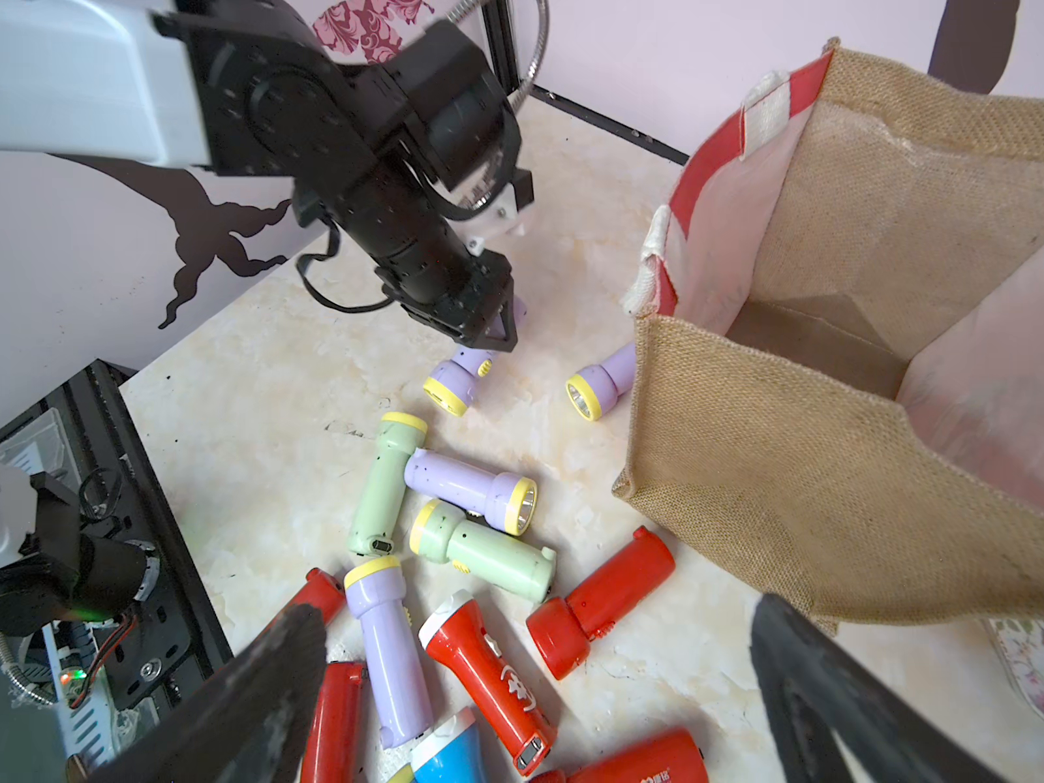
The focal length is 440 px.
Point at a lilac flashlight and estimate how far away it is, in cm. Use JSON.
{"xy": [451, 384], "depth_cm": 41.5}
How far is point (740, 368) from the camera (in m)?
0.20
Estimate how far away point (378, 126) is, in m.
0.24
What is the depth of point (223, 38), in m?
0.18
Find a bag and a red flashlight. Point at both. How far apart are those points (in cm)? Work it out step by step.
Bag: at (899, 300), depth ~ 36.2 cm
Red flashlight: at (568, 621), depth ~ 32.2 cm
Gap in the image plane ~ 35.7 cm
Depth gap = 36.2 - 32.2 = 4.0 cm
Total distance = sqrt(gap in the image plane**2 + depth gap**2) = sqrt(35.7**2 + 4.0**2) = 35.9 cm
